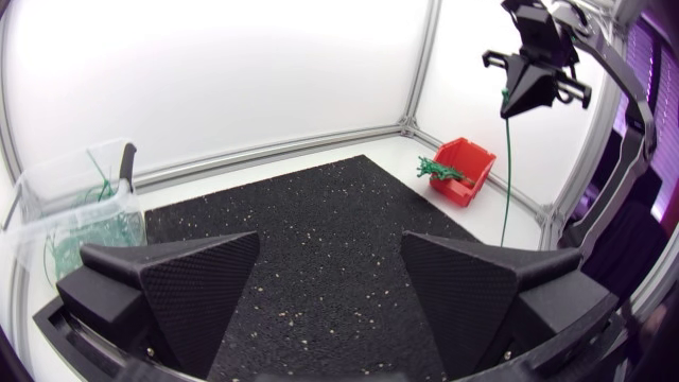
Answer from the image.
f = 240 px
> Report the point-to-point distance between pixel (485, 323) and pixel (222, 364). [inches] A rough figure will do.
12
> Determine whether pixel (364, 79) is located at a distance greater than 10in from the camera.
yes
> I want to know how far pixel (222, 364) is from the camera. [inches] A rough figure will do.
8
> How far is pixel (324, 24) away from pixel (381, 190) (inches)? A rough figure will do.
18
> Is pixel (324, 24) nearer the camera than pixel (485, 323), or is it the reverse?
pixel (485, 323)
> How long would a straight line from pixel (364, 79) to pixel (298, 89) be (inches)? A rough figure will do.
10
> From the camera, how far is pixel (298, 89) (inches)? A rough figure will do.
24
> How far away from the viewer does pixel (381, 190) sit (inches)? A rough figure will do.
23
